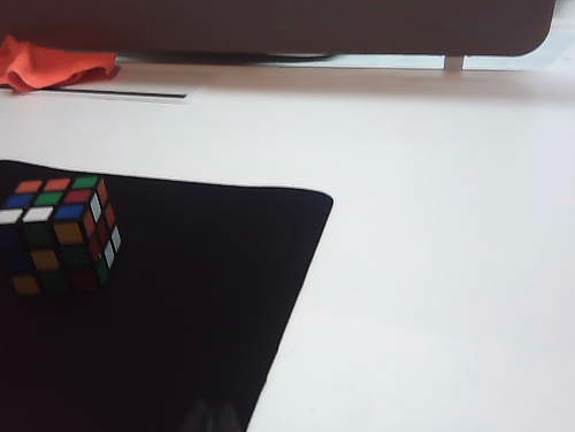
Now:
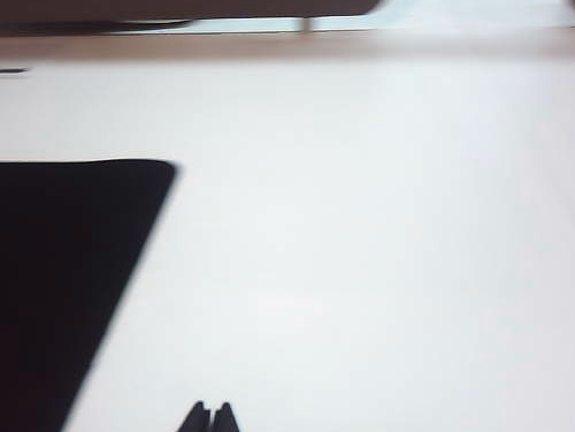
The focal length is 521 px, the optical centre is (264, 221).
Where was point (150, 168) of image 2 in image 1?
[307, 198]
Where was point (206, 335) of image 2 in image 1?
[373, 368]
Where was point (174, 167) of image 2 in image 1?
[331, 198]
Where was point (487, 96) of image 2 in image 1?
out of view
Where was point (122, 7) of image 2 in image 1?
[275, 41]
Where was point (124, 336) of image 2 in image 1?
[294, 357]
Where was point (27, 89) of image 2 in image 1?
[188, 113]
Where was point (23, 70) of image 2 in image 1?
[184, 96]
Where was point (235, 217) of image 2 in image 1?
[393, 253]
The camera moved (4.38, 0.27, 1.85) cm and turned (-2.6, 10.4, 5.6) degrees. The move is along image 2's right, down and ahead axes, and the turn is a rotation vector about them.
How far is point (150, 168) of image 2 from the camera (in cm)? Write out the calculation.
Same point in image 1: (307, 198)
Lens distortion: small
With the camera's turn undone = (307, 198) rotated by (2.6, -10.4, -5.6) degrees = (209, 175)
Disparity in x = 209 - 150 = 59 px
Pixels from centre = 209 - 264 = -55 px
Depth = (focal length * move right - pixels from centre * move ahead) / disparity = (521 * 4.38 - (-55) * 1.85) / 59 = (2281.98 - (-101.75)) / 59 = 2383.73 / 59 = 40.4 cm
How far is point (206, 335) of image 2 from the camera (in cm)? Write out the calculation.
Same point in image 1: (373, 368)
Lens distortion: small
With the camera's turn undone = (373, 368) rotated by (2.6, -10.4, -5.6) degrees = (288, 333)
Disparity in x = 288 - 206 = 82 px
Pixels from centre = 288 - 264 = 24 px
Depth = (focal length * move right - pixels from centre * move ahead) / disparity = (521 * 4.38 - 24 * 1.85) / 82 = (2281.98 - 44.4) / 82 = 2237.58 / 82 = 27.3 cm
